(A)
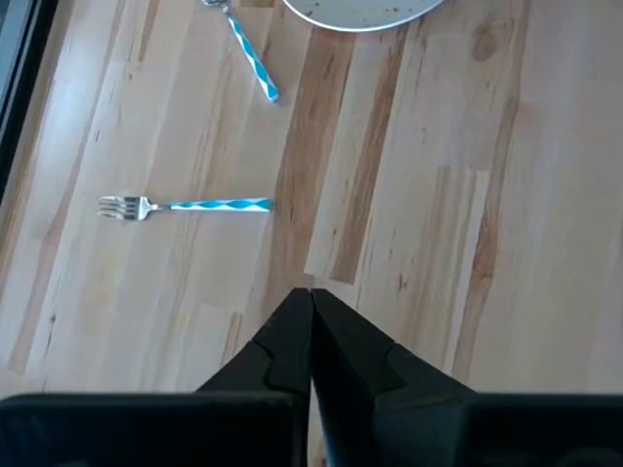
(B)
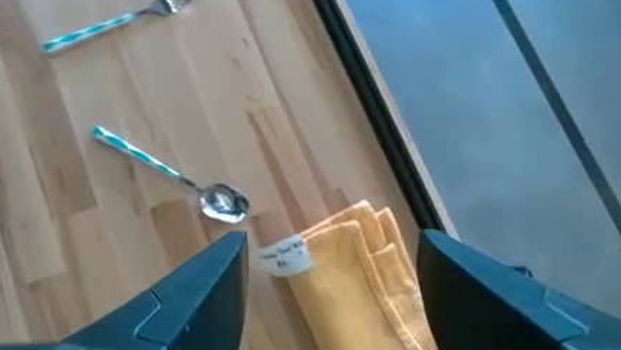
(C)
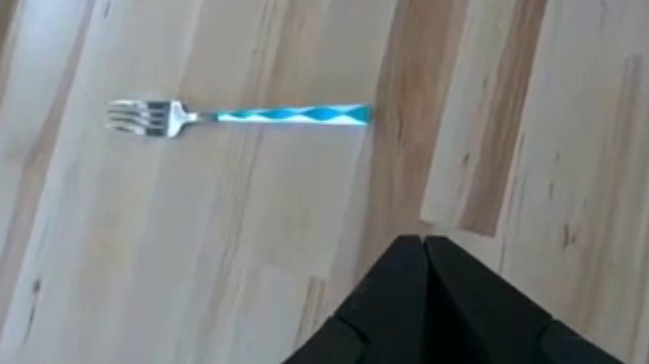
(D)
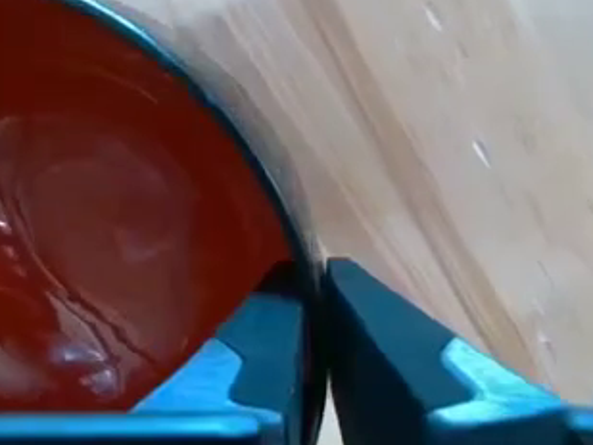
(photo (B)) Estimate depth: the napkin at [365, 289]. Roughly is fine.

Around 48 cm.

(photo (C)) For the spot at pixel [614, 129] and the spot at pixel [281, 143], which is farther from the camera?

The spot at pixel [281, 143].

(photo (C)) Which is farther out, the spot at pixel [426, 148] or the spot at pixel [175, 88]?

The spot at pixel [175, 88].

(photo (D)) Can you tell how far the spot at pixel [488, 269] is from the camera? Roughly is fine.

Around 16 cm.

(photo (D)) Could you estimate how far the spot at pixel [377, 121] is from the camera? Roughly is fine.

Around 15 cm.

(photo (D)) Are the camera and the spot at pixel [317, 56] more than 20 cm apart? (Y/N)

N.

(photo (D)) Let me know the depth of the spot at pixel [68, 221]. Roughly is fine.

Around 14 cm.

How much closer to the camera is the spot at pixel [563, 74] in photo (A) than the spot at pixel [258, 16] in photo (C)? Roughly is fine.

7 cm.

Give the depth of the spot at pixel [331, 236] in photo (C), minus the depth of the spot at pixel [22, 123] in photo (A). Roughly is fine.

-7 cm.

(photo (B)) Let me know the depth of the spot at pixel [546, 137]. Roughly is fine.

Around 181 cm.

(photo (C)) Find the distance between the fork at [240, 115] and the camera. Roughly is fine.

Around 41 cm.

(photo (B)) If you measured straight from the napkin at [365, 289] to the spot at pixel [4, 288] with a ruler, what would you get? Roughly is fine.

Around 34 cm.

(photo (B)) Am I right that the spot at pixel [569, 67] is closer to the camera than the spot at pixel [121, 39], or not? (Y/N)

N.

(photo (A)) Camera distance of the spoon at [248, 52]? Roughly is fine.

Around 40 cm.

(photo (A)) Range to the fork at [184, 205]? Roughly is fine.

Around 40 cm.

